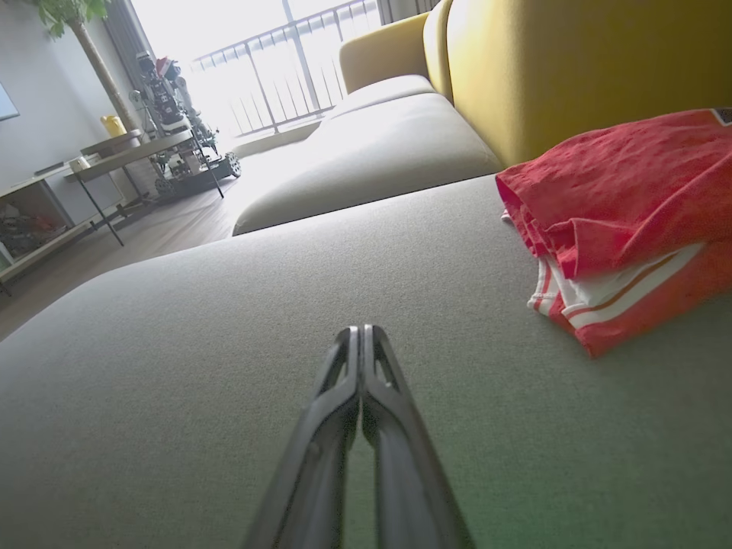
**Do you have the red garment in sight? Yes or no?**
Yes.

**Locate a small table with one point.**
(127, 155)

